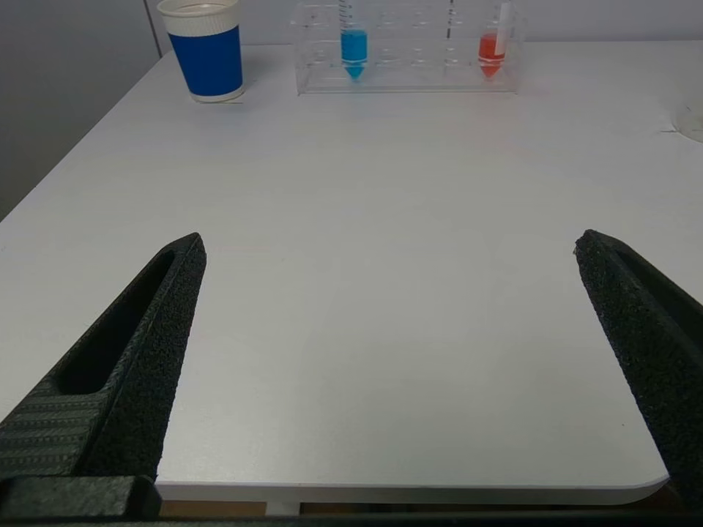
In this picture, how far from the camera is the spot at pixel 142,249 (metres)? 0.327
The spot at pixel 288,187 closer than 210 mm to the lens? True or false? false
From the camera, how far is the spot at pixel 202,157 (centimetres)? 41.8
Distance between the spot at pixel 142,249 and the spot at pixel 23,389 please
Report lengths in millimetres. 112
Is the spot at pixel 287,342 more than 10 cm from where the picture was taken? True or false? true
